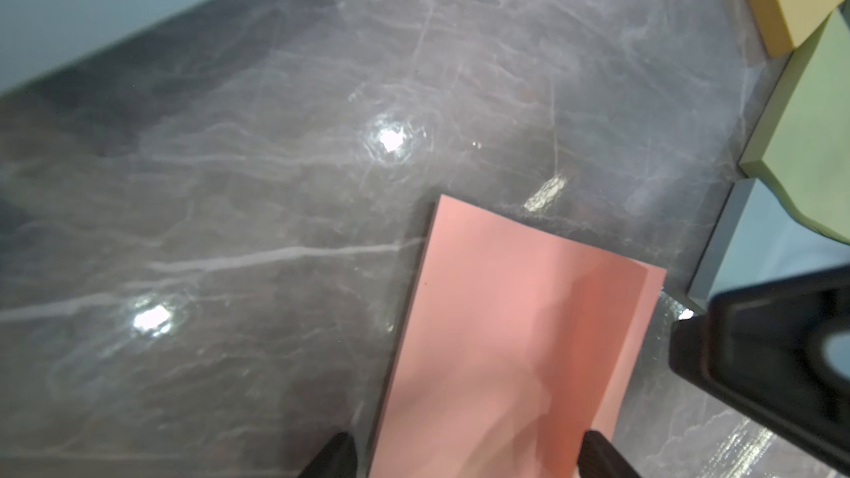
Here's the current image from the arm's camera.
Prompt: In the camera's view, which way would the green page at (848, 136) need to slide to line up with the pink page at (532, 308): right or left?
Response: left

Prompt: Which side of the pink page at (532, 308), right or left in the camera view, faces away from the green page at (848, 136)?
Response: left

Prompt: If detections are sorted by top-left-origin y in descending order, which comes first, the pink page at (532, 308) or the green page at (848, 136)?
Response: the pink page

